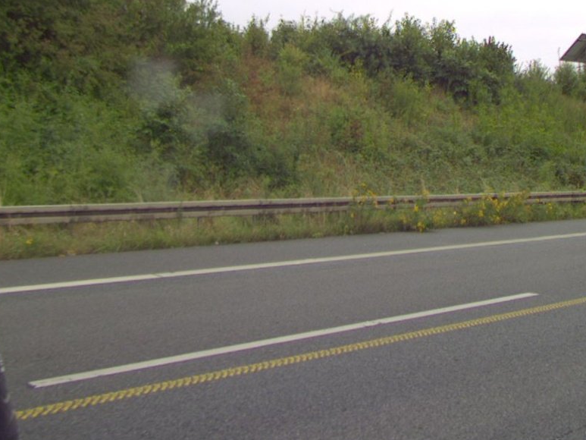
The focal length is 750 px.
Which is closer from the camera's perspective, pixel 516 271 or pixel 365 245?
pixel 516 271

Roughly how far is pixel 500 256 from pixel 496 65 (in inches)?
1000

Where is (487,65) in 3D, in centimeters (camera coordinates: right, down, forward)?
(917, -697, 3473)

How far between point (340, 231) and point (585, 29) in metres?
15.5

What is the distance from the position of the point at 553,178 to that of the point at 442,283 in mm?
19854

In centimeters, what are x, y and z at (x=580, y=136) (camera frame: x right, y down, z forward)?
(1388, -390, 3583)

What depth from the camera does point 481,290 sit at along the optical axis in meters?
8.89

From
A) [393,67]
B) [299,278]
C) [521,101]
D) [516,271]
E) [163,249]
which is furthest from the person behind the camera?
[521,101]

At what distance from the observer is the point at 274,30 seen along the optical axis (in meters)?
29.0

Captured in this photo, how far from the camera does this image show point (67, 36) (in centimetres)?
1898

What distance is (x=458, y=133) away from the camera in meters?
27.8

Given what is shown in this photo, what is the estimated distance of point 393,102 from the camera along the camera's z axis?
28328mm

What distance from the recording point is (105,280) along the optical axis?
31.4 ft

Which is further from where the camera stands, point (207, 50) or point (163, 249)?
point (207, 50)

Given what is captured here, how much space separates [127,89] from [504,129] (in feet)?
48.3

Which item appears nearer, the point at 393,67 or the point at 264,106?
the point at 264,106

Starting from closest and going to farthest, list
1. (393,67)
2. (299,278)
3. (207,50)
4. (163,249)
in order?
(299,278) < (163,249) < (207,50) < (393,67)

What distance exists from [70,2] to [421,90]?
13.6 metres

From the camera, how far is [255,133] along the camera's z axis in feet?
69.3

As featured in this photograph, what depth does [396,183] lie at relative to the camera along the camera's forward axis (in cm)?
2323

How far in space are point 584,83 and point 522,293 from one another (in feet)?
123

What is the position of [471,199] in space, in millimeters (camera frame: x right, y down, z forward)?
(4479, -515, 18791)

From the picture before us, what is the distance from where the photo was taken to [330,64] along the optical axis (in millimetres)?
28513
